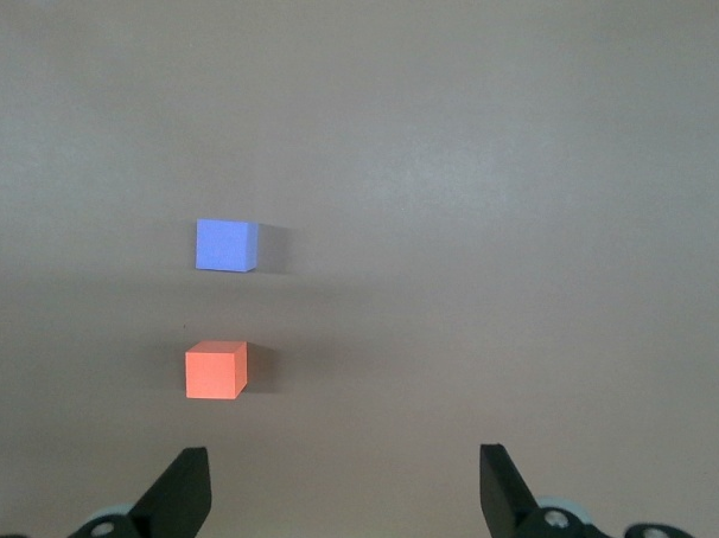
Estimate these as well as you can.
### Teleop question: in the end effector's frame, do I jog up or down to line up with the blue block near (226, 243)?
up

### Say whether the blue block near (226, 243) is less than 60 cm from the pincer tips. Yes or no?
yes

